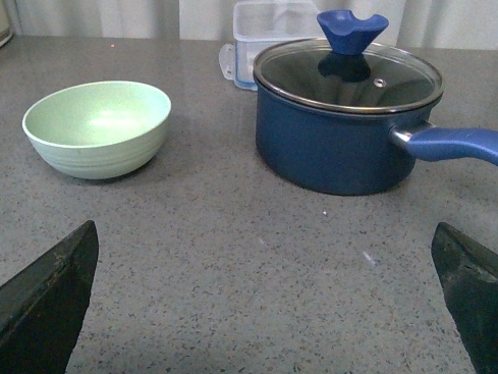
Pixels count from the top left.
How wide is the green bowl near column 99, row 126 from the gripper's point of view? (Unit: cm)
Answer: 12.2 centimetres wide.
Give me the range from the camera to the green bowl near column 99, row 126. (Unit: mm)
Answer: It's 427 millimetres away.
